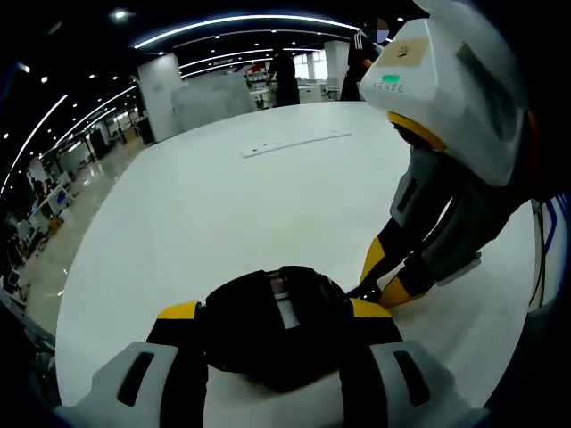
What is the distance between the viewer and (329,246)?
7.86 inches

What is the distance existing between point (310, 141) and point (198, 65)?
19.527ft

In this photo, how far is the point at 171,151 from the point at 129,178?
0.617ft

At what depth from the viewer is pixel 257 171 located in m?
0.346

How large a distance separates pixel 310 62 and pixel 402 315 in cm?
640.4

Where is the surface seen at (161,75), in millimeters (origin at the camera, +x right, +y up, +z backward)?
(-2758, 3266, -2747)

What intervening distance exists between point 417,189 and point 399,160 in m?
0.307

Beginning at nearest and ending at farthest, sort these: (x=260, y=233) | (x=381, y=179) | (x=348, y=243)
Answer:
1. (x=348, y=243)
2. (x=260, y=233)
3. (x=381, y=179)

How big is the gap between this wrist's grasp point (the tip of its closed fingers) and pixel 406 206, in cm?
11.0

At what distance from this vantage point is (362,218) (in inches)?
8.84

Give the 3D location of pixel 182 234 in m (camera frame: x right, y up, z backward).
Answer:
(-0.138, -0.024, -0.240)

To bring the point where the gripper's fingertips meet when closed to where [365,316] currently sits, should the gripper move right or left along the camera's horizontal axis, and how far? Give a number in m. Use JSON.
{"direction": "right", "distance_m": 0.040}

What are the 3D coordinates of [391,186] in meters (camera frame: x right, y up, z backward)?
(0.181, 0.050, -0.271)

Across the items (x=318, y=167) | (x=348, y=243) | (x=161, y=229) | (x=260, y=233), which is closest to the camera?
(x=348, y=243)

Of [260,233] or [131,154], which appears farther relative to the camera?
[131,154]

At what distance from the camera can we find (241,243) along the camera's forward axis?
0.712 feet

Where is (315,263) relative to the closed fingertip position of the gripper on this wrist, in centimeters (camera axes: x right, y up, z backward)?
(3.1, 1.2, -7.0)

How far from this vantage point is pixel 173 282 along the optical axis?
0.182m

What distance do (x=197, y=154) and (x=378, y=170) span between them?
0.462 meters

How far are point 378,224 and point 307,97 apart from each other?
135.18 inches

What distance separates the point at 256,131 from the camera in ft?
1.879

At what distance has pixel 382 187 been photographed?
271mm

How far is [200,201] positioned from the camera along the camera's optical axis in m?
0.297

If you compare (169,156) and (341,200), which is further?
(169,156)

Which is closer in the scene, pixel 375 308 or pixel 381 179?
pixel 375 308

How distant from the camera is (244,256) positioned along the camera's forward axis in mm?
203

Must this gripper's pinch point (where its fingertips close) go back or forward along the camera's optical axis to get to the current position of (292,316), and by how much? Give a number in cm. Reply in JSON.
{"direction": "back", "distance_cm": 3.8}
